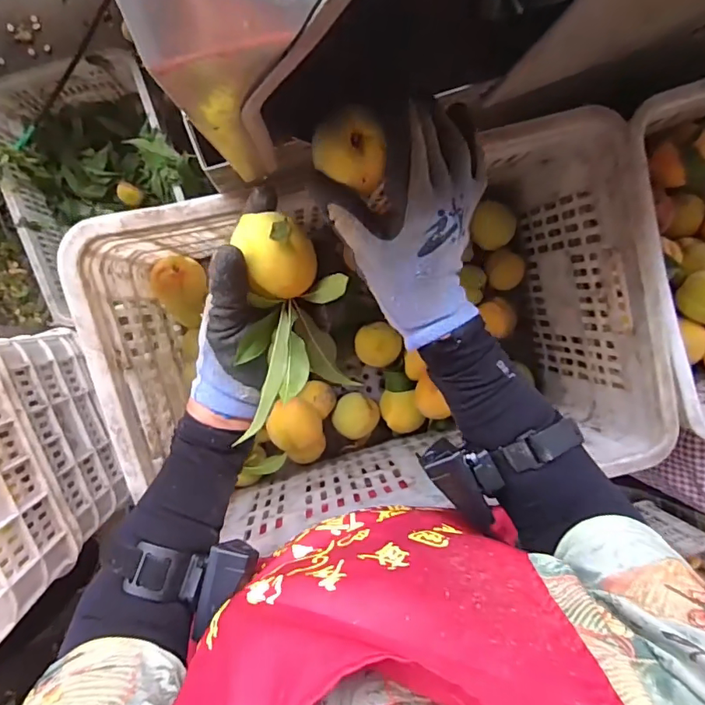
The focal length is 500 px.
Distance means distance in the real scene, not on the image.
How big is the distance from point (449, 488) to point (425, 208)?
0.664 feet

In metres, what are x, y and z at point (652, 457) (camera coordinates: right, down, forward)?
(0.313, 0.109, 0.512)

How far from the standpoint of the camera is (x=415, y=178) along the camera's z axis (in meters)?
0.31

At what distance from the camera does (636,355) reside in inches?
20.66

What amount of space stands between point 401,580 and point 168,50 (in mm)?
268

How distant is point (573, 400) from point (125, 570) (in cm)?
56.5

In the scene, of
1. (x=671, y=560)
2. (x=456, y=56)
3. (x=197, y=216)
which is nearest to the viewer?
(x=671, y=560)

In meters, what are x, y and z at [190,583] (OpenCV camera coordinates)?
(-0.122, 0.175, 0.376)

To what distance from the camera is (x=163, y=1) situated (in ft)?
0.53

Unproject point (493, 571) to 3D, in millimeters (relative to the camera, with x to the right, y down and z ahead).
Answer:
(83, 129, 289)

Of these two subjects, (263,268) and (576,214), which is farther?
(576,214)

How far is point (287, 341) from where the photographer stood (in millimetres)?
378

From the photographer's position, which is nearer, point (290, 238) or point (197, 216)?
point (290, 238)

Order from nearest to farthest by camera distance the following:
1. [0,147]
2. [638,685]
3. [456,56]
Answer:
[638,685]
[456,56]
[0,147]

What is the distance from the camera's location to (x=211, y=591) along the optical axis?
36.8cm

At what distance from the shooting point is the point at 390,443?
2.348 ft

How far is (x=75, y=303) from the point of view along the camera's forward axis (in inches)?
17.20

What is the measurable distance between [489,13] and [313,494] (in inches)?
19.40

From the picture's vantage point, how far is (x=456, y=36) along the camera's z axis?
0.36 meters

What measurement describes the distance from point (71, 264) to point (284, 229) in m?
0.21

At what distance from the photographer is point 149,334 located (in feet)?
1.88

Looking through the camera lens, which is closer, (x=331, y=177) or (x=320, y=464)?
(x=331, y=177)

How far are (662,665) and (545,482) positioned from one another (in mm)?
148
